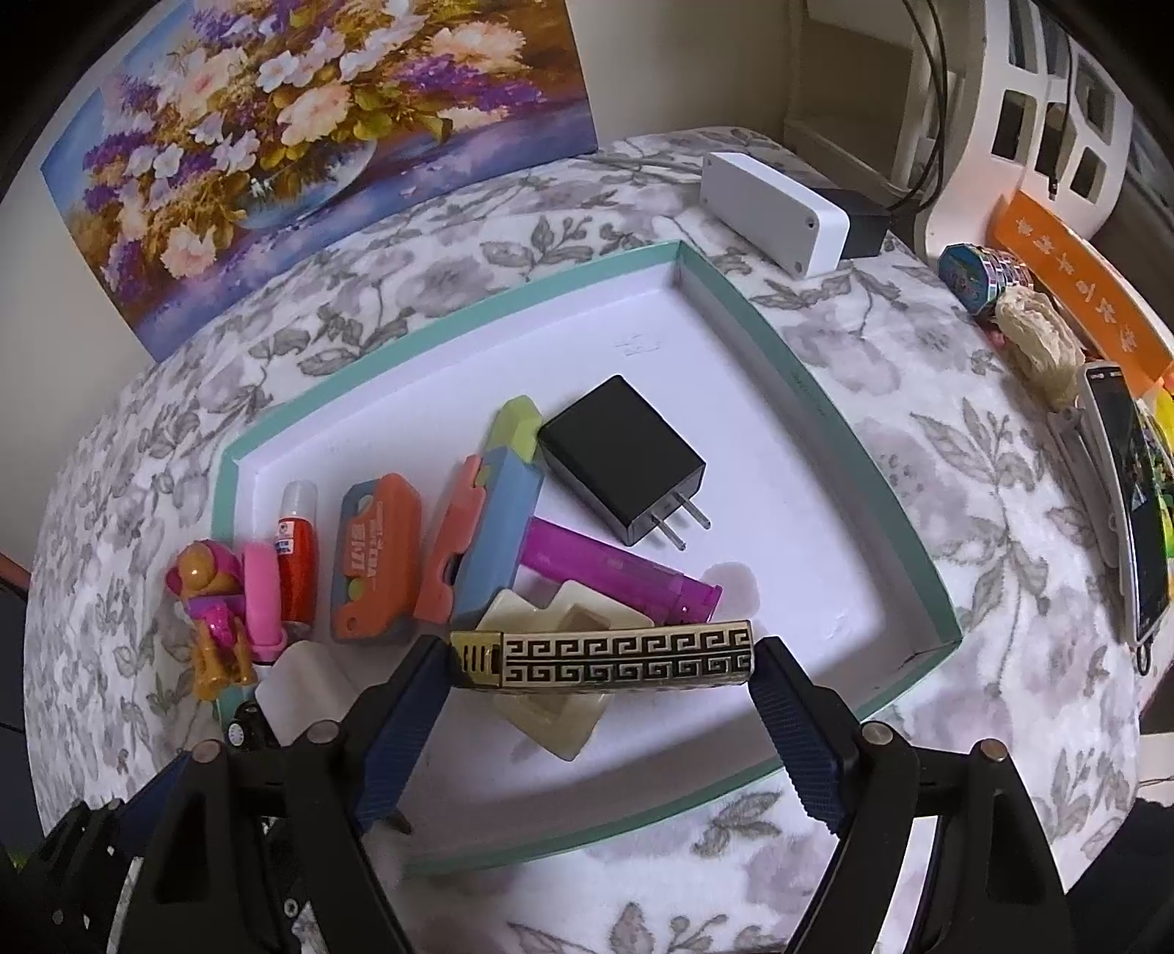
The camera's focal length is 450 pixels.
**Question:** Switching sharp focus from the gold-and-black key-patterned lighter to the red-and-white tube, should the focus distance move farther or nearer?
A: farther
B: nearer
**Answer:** A

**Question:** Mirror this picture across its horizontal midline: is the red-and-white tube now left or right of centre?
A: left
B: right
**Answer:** A

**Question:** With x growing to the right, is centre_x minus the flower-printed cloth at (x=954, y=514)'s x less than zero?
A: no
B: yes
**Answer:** B

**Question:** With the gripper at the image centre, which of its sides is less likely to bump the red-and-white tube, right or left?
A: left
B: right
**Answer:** B

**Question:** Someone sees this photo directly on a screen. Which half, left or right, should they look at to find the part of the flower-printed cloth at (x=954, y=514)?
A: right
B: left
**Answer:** A

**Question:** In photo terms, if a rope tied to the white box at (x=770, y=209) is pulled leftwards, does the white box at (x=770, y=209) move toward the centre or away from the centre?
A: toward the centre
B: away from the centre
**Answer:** A

